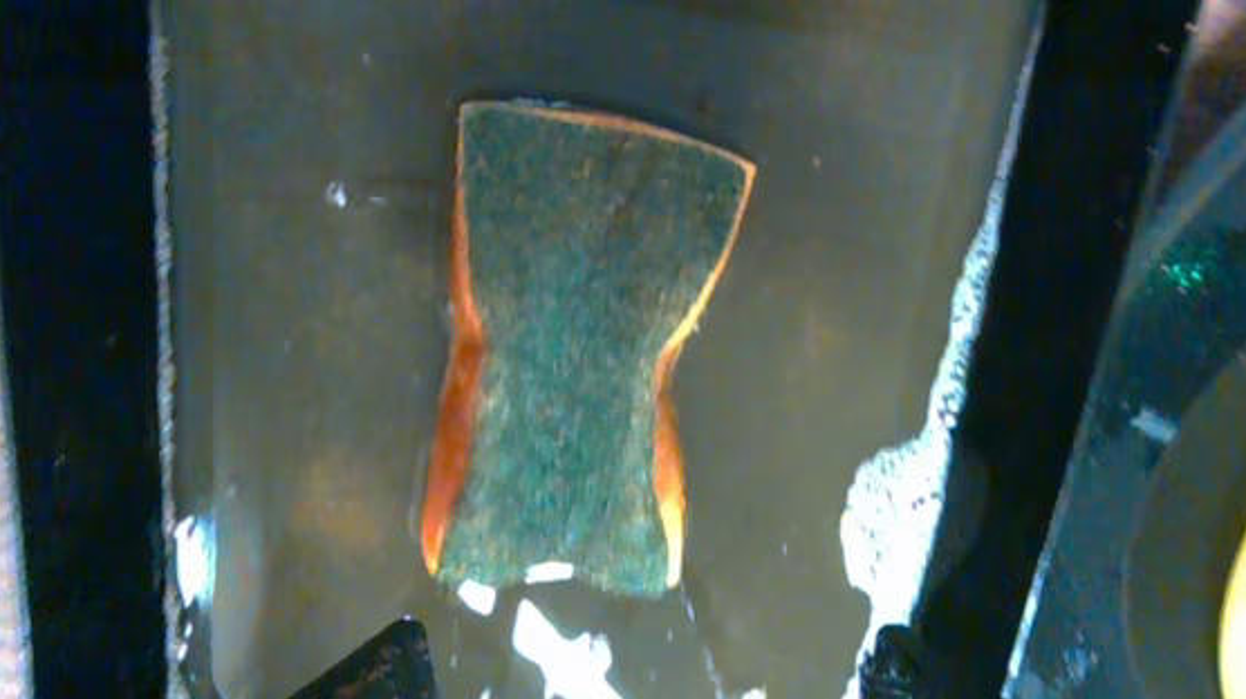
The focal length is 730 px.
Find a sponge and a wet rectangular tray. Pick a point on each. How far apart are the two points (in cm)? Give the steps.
Sponge: at (565, 346), depth ~ 13.1 cm
Wet rectangular tray: at (61, 404), depth ~ 12.2 cm
Difference in the image plane ~ 8.5 cm
Depth difference = 13.1 - 12.2 = 0.9 cm
Total distance = sqrt(difference in the image plane**2 + depth difference**2) = sqrt(8.5**2 + 0.9**2) = 8.5 cm
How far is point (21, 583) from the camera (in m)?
0.12
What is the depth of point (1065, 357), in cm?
14.8
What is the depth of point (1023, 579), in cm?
15.5
